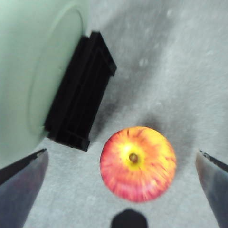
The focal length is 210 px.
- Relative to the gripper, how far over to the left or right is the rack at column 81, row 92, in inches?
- 1.8 in left to line up with the rack at column 81, row 92.
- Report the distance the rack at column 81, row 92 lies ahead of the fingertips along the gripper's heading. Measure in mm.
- I'd say 96 mm.
